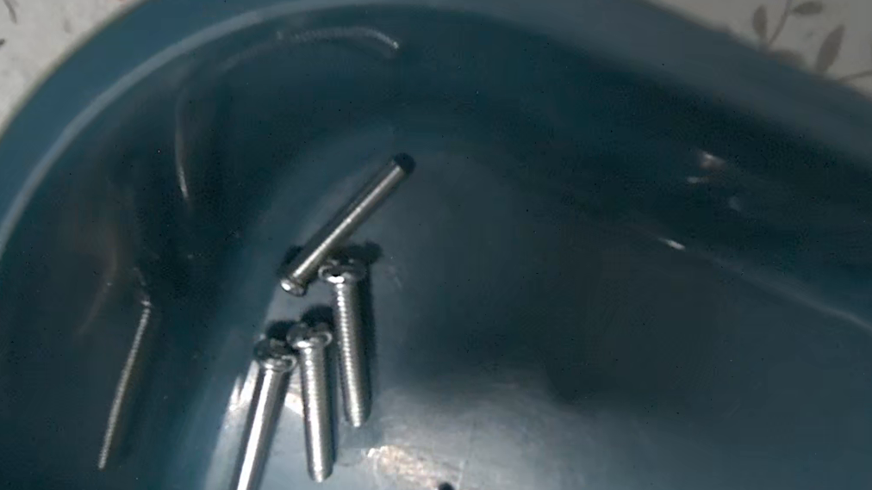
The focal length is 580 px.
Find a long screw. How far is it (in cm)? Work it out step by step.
Pixel: (340, 272)
Edges: (342, 258), (348, 420)
Size in pixels = √((348 - 342)² + (420 - 258)²) = 162 px
Actual size ≈ 3.4 cm
Depth = focal length · actual size / size in pixels = 580 · 3.4 / 162 = 12.2 cm
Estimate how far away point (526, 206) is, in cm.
11.7
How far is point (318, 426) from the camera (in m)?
0.127
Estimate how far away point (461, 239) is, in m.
0.119
